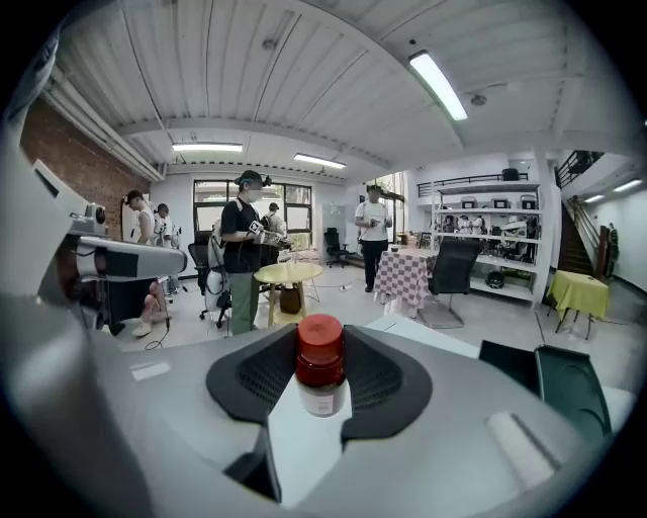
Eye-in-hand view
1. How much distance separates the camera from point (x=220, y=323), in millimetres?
About 1573 millimetres
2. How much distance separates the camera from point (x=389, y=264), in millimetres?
About 1952 millimetres
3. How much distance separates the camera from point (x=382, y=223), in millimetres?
About 2276 millimetres
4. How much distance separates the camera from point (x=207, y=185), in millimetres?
About 3480 millimetres
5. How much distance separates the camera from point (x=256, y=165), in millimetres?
About 3768 millimetres
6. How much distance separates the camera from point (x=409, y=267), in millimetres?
About 1674 millimetres
